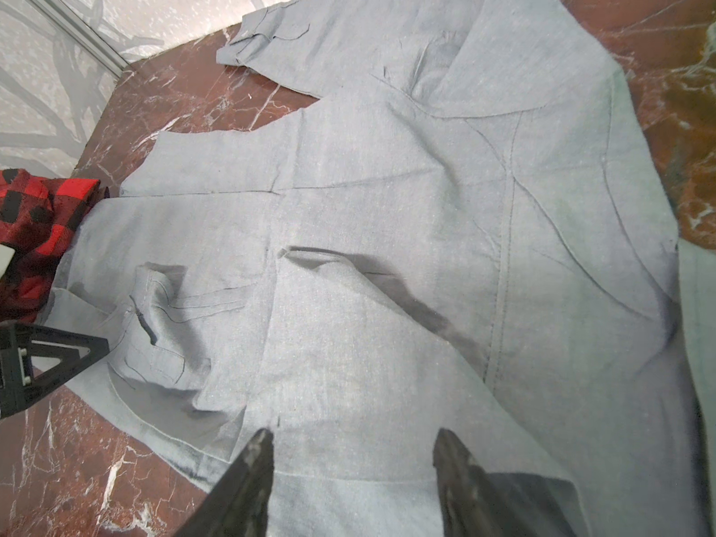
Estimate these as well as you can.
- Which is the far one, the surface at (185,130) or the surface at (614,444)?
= surface at (185,130)
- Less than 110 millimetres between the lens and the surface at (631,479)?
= no
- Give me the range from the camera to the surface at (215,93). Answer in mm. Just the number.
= 437
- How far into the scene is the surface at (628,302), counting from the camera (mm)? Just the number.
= 176
